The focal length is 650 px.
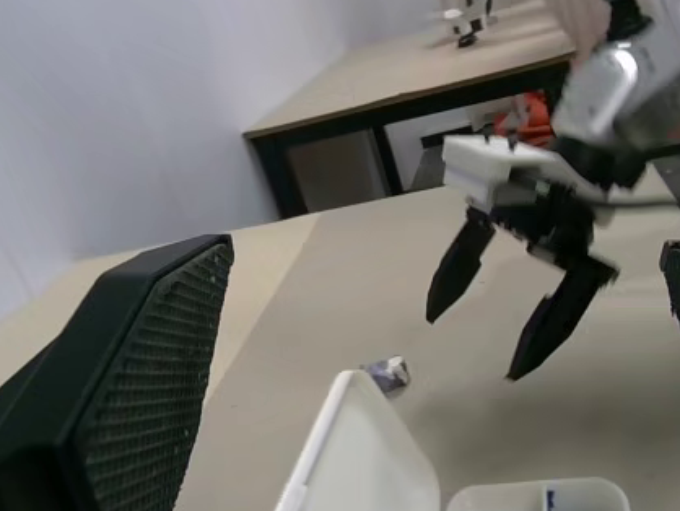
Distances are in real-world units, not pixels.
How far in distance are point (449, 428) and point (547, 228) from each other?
0.140m

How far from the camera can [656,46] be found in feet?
1.032

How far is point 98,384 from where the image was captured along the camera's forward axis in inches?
2.57

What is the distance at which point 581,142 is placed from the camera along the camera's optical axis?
33.2cm

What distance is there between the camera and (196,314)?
3.49 inches

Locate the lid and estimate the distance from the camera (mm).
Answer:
[358, 497], 276 mm

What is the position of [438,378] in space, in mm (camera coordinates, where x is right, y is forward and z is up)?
(66, 423, -81)

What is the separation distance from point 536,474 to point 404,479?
2.78 inches

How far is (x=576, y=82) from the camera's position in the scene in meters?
0.350

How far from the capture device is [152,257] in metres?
0.088

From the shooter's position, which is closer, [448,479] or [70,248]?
[448,479]

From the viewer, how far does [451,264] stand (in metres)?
0.395

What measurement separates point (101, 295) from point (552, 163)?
26.3 cm

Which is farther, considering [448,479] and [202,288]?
[448,479]

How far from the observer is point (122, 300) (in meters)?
0.075

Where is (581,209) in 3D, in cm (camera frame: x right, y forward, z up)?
(12.0, 30.4, 2.3)

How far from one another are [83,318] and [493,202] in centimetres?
25.0
